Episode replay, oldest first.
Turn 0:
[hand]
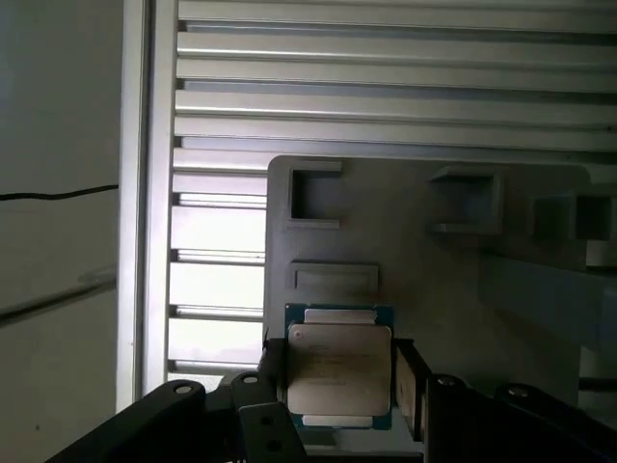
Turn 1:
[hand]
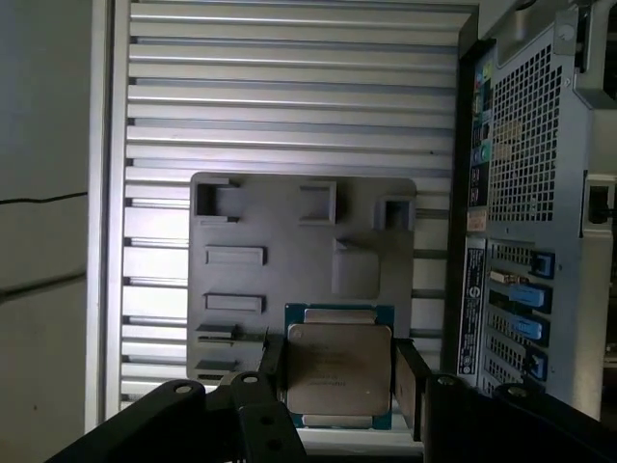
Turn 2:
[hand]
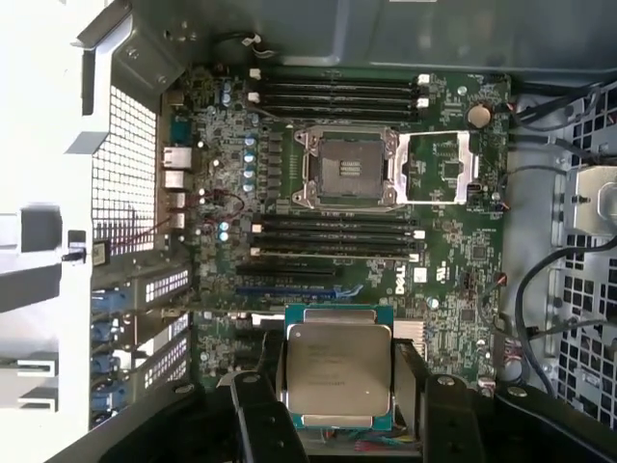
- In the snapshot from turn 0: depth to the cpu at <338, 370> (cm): 15.3
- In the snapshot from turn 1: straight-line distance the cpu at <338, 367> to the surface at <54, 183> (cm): 136.3
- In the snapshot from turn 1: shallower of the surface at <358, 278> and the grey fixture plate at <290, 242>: surface at <358, 278>
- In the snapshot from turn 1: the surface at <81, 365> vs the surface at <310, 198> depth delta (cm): 86.4
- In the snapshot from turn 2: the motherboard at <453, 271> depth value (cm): 35.3
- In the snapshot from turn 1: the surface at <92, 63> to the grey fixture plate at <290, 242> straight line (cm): 26.5
